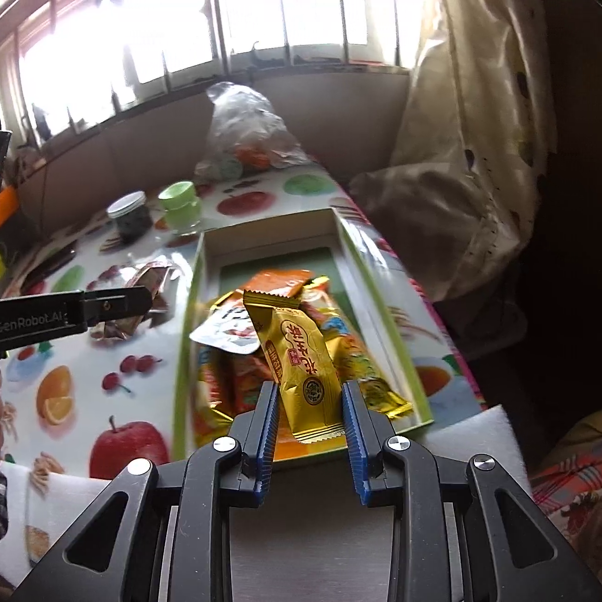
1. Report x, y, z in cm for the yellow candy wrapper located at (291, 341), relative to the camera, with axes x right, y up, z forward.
(-0.7, -1.2, 12.2)
